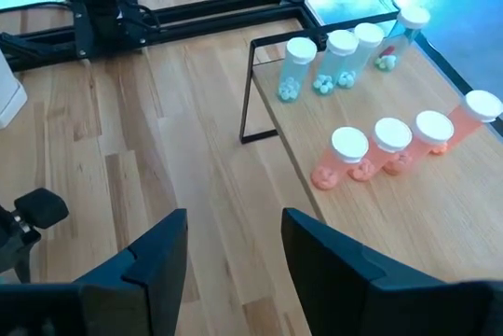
Q1. Project the fingertip-to-white cap seen at (x=348, y=139) vector onto the approach axis: how long is it?
(1) 164 mm
(2) 80 mm
(3) 115 mm
(4) 234 mm
A1. 3

Q2. Looking down from my wrist, is the white cap seen at (x=348, y=139) off to my left?
(1) No
(2) Yes
A2. 1

